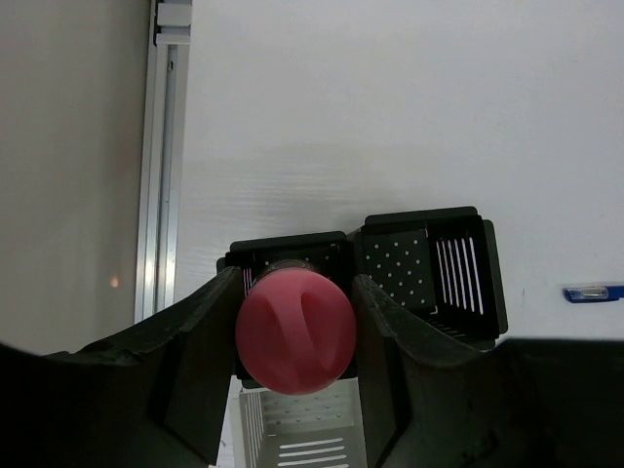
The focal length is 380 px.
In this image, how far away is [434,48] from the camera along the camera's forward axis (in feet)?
1.125

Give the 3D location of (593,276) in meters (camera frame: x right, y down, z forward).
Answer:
(0.251, 0.035, 0.338)

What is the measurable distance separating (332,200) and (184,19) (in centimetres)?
21.8

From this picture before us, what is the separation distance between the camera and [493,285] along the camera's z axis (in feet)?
0.751

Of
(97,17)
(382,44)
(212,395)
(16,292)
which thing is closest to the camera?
(212,395)

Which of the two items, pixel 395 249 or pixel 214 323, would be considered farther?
pixel 395 249

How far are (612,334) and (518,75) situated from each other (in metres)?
0.247

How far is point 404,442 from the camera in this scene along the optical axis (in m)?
0.070

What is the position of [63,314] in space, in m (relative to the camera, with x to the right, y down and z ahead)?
(-0.178, 0.055, 0.272)

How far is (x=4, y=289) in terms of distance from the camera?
0.223 meters

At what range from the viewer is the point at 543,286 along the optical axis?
337 mm

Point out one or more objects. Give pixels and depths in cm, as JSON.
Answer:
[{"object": "metal rail", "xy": [161, 146], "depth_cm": 35.2}, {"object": "bin", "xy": [429, 261], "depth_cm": 33.2}]

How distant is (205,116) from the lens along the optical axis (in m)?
0.335

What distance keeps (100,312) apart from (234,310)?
23.3cm

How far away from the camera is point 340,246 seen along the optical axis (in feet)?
0.765

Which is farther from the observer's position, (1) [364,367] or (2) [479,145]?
(2) [479,145]

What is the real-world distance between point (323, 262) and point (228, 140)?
159mm

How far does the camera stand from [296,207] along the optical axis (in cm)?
33.4
